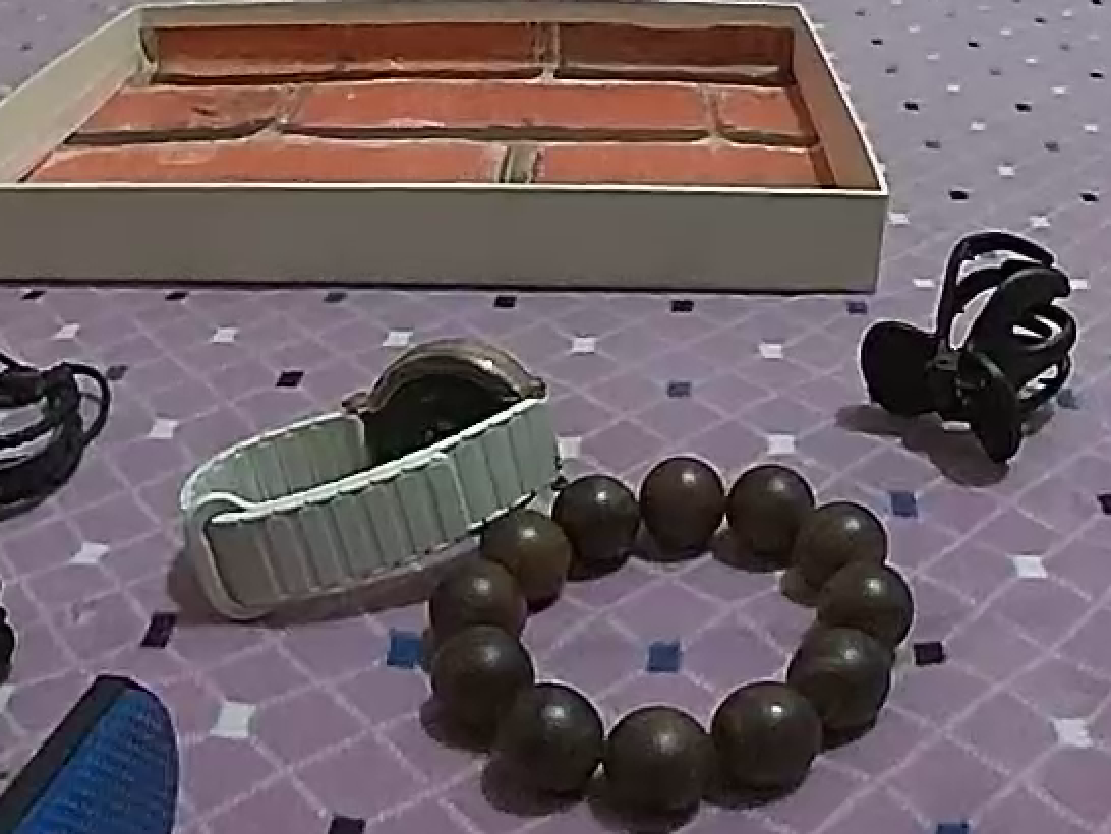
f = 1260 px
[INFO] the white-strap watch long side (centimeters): 8
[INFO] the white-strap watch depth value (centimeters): 24
